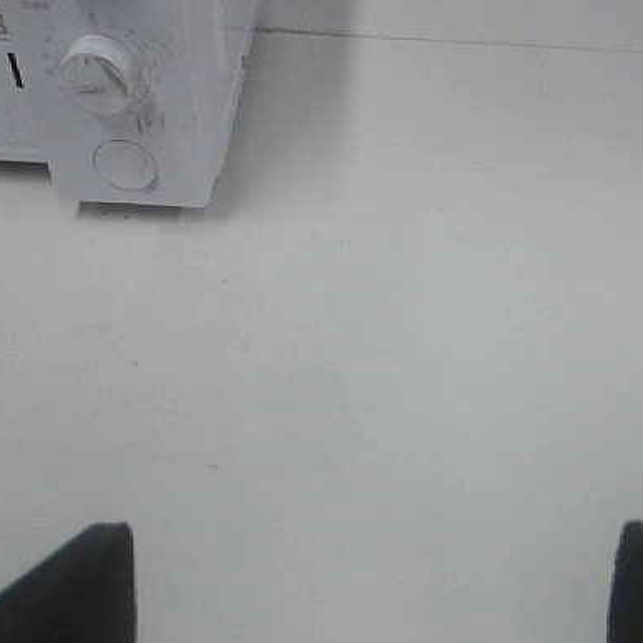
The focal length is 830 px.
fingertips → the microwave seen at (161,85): 39.5 centimeters
